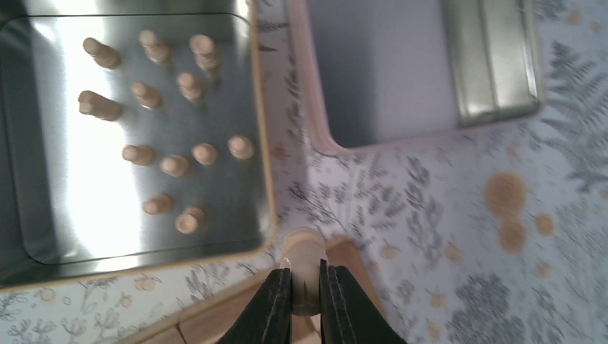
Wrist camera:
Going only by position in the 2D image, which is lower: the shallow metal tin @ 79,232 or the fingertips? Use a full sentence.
The fingertips are lower in the 2D image.

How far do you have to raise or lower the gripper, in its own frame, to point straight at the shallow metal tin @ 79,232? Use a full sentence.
Shift 65 mm down.

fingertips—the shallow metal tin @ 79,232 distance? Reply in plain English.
Distance from the fingertips to the shallow metal tin @ 79,232: 215 mm.

